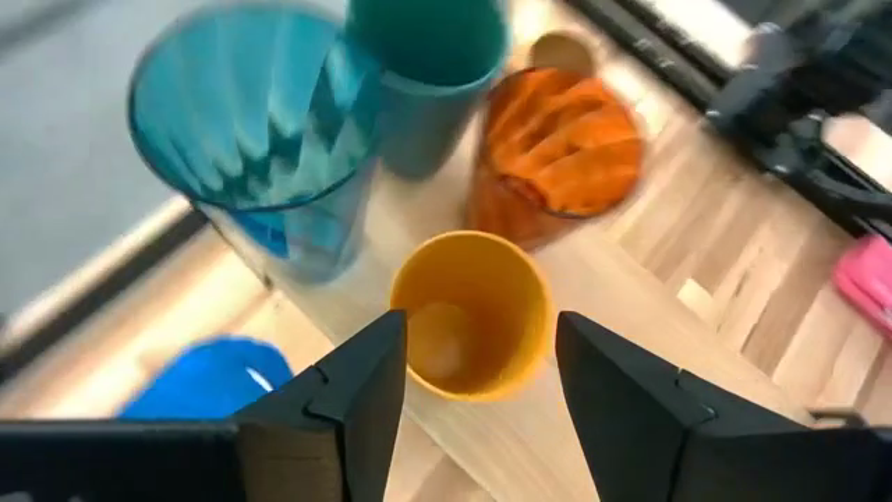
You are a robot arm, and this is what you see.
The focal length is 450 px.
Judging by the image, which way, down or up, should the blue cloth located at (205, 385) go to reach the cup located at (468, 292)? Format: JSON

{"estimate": "up"}

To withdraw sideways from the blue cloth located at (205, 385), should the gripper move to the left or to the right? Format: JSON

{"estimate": "right"}

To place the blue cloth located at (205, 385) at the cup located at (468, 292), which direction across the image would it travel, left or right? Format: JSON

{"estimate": "right"}

